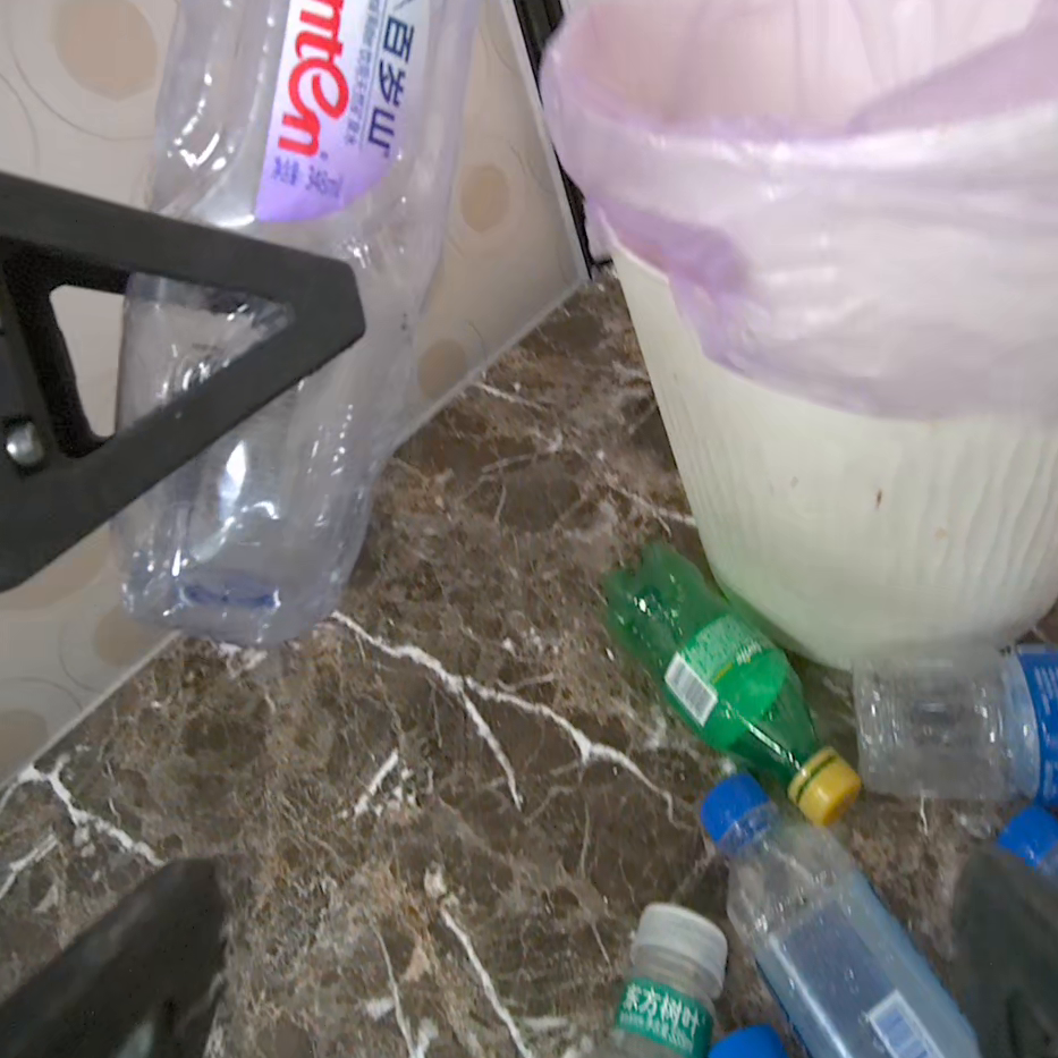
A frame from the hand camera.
Which side of centre would the white-capped bottle at <1047, 725> appear on in a copy of this photo wrongly mirrored left-to-right once, left or right?
Answer: left
Looking at a see-through print of this image from the printed side, is the white-capped bottle at <1047, 725> to the left or right of the green Sprite bottle at <676, 625>?
Answer: right
